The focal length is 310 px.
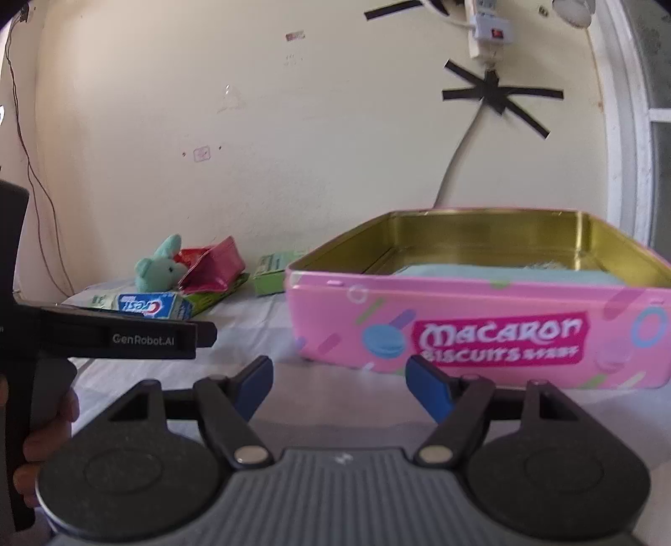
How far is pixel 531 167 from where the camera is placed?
420 millimetres

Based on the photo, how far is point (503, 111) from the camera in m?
0.39

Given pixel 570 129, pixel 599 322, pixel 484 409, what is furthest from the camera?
pixel 570 129

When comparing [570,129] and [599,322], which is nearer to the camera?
[599,322]

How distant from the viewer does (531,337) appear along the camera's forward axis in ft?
0.49

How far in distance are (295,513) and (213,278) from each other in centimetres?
35.3

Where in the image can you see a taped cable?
(457, 153)

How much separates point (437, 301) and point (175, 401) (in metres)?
0.14

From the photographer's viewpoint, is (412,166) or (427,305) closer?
(427,305)

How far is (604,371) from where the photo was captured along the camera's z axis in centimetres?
13.6

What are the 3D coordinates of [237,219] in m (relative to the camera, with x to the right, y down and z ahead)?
(-0.183, -0.125, 0.511)

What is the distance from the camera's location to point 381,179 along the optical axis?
0.46 m

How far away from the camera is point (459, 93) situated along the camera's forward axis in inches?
15.32

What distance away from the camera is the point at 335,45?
377 millimetres

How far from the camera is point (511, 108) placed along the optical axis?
383 mm

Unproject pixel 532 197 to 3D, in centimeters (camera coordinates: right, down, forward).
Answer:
(31.7, -15.7, 44.0)

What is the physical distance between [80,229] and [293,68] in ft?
2.02

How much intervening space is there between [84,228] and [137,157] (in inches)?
10.08
